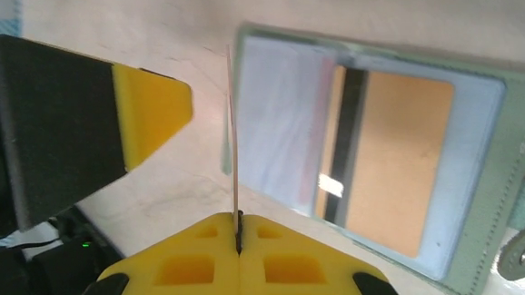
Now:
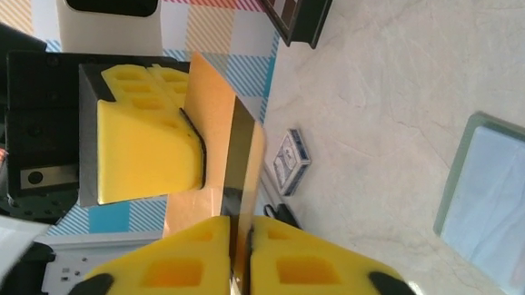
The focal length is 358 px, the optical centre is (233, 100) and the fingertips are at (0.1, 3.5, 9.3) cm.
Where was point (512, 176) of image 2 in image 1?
[286, 83]
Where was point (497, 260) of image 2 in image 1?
[284, 181]
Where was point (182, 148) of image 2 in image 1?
out of view
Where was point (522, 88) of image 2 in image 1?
out of view
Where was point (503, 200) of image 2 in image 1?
[281, 112]
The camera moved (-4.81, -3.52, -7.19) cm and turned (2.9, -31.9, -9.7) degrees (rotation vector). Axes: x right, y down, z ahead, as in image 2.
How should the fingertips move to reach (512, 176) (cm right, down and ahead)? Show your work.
In image 1: (286, 83)
Lens distortion: small
With the camera's turn undone = (286, 83) rotated by (-2.9, 31.9, 9.7) degrees = (537, 132)
Shift in y = 132 − 176 = -44 px
Pixels from centre = 132 − 100 = 32 px
Depth = (focal length × move down − pixels from centre × move ahead) / shift = (358 × (-3.52) − 32 × (-7.19)) / (-44) = (-1260.16 − (-230.08)) / (-44) = -1030.08 / (-44) = 23.4 cm
Right of the camera ≈ 18.5 cm
Down from the camera ≈ 5.1 cm
From the fingertips = (right, down, depth) − fingertips = (18.5, 5.1, 23.4) − (0.1, 3.5, 9.3) = (18.4, 1.6, 14.1) cm
Would closing now pinch that exact spot? no
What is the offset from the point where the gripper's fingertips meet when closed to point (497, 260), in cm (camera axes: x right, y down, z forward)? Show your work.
In image 1: (284, 181)
Lens distortion: small, but the shift is too small to rely on once the turn is undone
Depth ≈ 23.5 cm
Right of the camera ≈ 17.5 cm
Down from the camera ≈ 10.6 cm
From the fingertips = (right, down, depth) − fingertips = (17.5, 10.6, 23.5) − (0.1, 3.5, 9.3) = (17.4, 7.1, 14.2) cm
Would closing now pinch that exact spot? no
